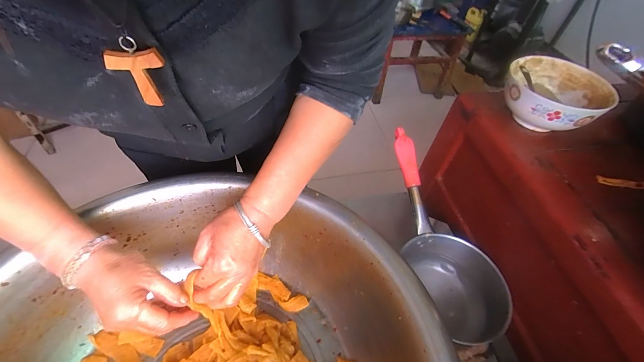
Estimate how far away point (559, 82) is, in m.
0.40
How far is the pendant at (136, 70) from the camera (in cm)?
18.5
